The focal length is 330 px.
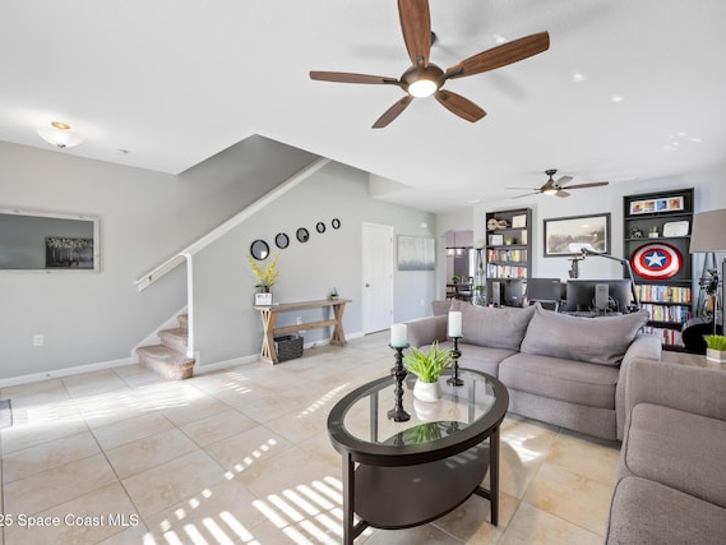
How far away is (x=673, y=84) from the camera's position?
227 cm

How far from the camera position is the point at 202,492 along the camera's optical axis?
1.87m

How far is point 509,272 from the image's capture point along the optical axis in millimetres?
6247

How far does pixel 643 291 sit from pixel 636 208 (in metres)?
1.27

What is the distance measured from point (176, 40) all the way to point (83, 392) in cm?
338

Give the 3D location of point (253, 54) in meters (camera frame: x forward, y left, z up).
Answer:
(2.06, 0.67, 1.35)

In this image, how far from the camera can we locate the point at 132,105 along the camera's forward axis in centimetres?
275

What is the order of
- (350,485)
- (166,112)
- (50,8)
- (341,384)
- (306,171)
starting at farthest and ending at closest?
(306,171), (341,384), (166,112), (50,8), (350,485)

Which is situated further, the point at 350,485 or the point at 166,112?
the point at 166,112

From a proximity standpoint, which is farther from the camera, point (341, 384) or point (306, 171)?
point (306, 171)

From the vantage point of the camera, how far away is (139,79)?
238 cm

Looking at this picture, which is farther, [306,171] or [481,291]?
[481,291]

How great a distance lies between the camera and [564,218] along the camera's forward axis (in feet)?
18.3

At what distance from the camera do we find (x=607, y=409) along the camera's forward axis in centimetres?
215

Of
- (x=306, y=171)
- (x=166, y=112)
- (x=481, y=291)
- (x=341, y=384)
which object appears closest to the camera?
(x=166, y=112)

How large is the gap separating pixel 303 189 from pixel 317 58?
3.08 m

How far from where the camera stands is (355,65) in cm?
219

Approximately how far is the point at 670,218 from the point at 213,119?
6130 millimetres

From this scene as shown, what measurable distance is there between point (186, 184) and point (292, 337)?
8.67ft

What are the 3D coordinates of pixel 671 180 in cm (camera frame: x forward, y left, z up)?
(464, -451, 134)

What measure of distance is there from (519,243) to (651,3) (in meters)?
4.87

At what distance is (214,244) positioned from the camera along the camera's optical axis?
13.5 feet

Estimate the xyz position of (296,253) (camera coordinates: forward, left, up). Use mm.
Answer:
(5042, 994, 291)
